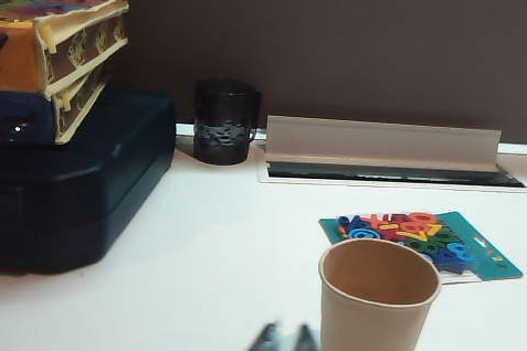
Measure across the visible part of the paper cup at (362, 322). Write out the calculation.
Real size ≈ 6.1 cm
Edges: (322, 322), (422, 322)
Size in pixels = 422 - 322 = 100 px
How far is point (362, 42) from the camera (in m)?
0.725
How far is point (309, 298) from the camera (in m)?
0.425
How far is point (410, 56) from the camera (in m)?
0.748
